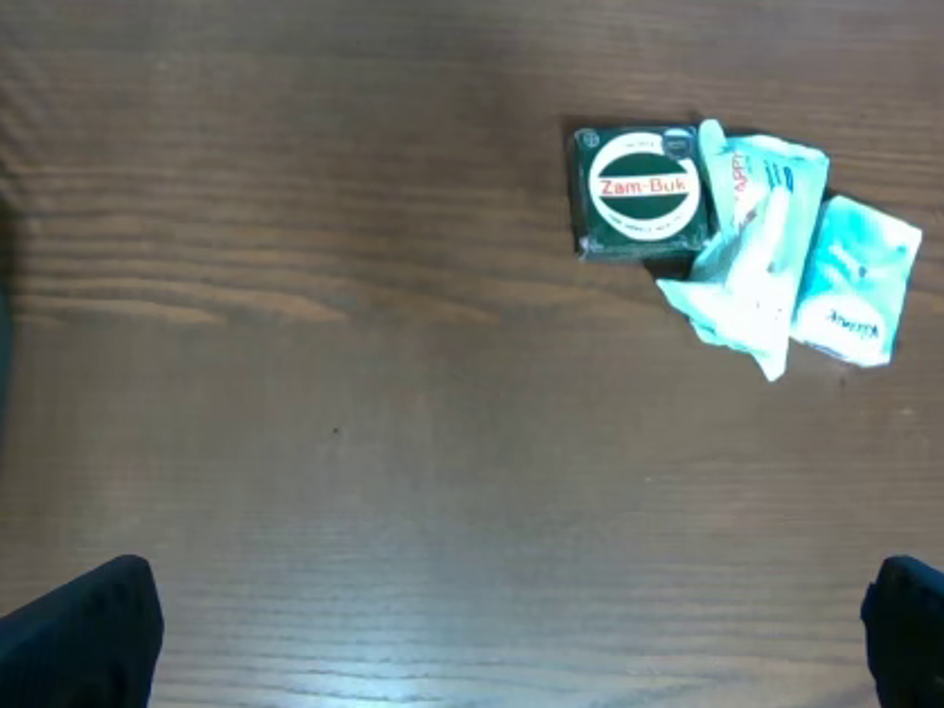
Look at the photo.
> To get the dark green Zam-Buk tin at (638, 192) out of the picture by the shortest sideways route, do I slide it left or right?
Right
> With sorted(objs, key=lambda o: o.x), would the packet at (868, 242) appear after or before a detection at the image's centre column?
After
